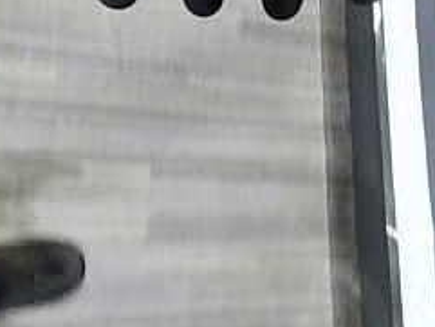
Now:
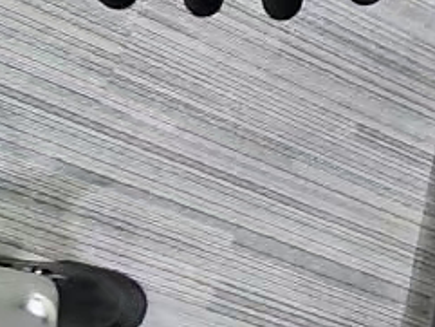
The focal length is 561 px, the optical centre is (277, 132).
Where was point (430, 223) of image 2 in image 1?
[331, 97]
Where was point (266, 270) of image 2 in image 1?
[189, 189]
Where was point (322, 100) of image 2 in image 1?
hidden
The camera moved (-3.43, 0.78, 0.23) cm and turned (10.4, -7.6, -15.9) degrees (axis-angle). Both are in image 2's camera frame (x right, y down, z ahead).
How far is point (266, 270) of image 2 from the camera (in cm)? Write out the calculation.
Match in image 1: (189, 189)
Lens distortion: small
Without the rotation = (189, 189) rotated by (-10.4, 7.6, 15.9) degrees = (235, 275)
Shift in x = 235 − 266 = -31 px
Pixels from centre = 235 − 277 = -42 px
Depth = (focal length × move right − pixels from centre × move ahead) ÷ shift = (561 × (-3.43) − (-42) × 0.23) ÷ (-31) = (-1924.23 − (-9.66)) ÷ (-31) = -1914.57 ÷ (-31) = 61.8 cm
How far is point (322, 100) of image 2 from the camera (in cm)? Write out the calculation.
Match in image 1: hidden, so can't triangulate
Depth ≈ 69.1 cm
